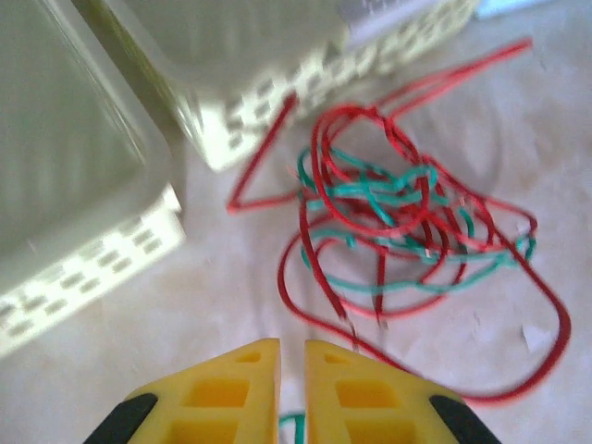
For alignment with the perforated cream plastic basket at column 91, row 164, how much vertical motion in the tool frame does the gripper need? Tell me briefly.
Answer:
Looks like 19 millimeters up.
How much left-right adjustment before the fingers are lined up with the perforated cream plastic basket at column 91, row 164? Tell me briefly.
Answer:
103 millimeters left, roughly.
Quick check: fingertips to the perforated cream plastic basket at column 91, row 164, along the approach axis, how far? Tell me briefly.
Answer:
The perforated cream plastic basket at column 91, row 164: 110 millimeters.
